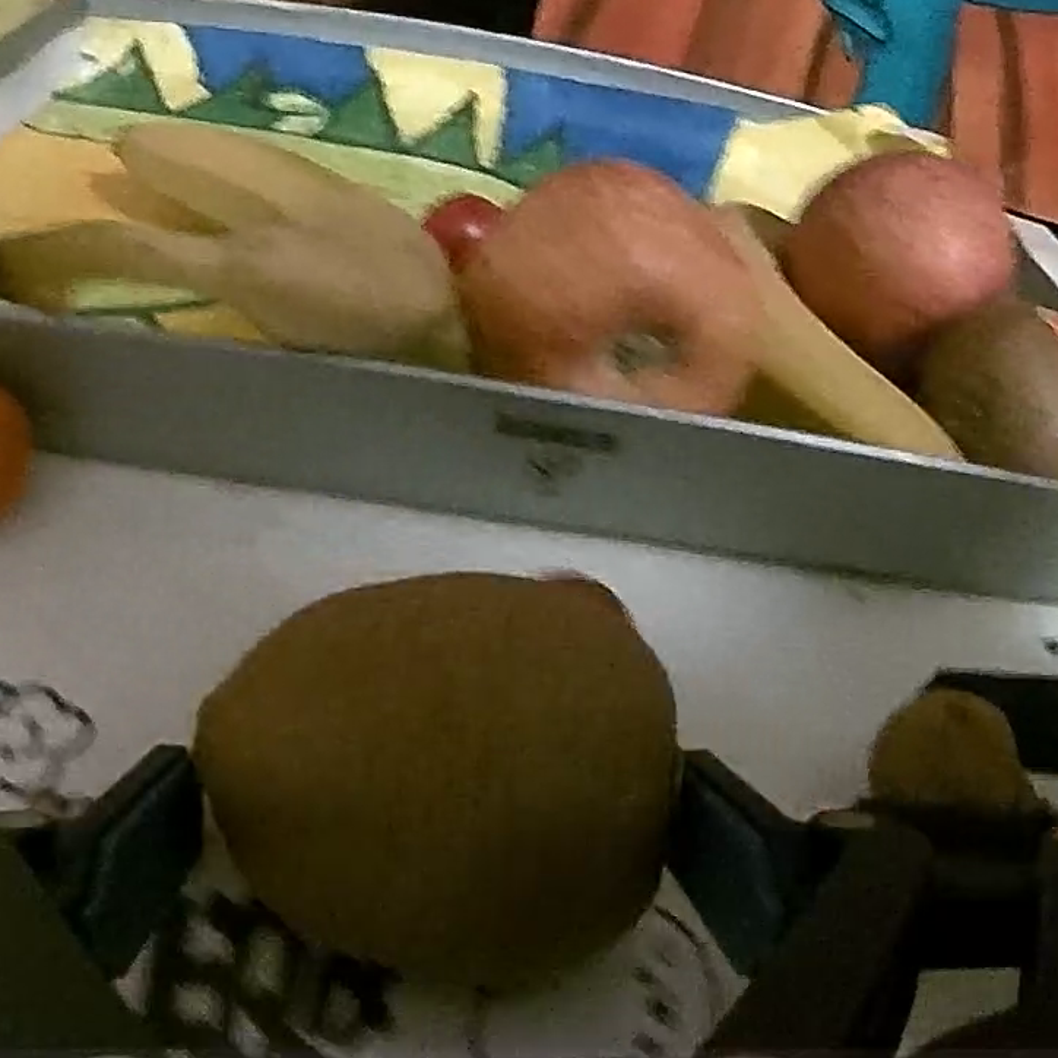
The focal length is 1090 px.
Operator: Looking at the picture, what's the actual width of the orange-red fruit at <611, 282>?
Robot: Around 0.058 m
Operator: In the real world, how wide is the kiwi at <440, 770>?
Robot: Around 0.063 m
